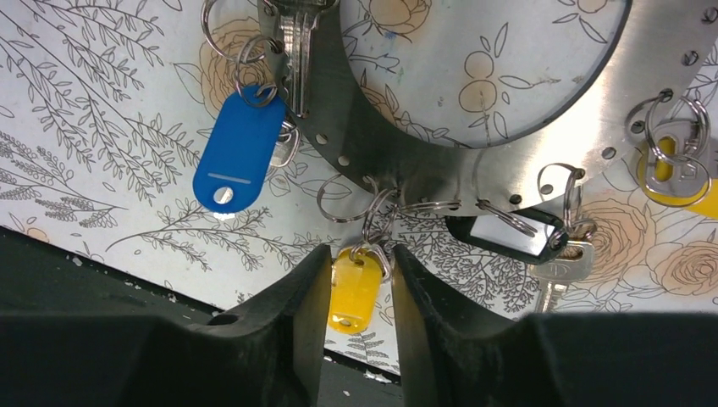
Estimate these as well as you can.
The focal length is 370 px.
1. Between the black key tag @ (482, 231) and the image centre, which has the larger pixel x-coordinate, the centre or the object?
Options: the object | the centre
the object
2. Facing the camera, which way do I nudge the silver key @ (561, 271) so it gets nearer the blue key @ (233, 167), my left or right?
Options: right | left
right
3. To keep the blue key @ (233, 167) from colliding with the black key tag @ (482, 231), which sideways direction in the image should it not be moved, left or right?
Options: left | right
right
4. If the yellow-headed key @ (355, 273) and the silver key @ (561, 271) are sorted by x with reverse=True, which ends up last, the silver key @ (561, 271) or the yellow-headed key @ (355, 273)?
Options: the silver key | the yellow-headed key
the yellow-headed key
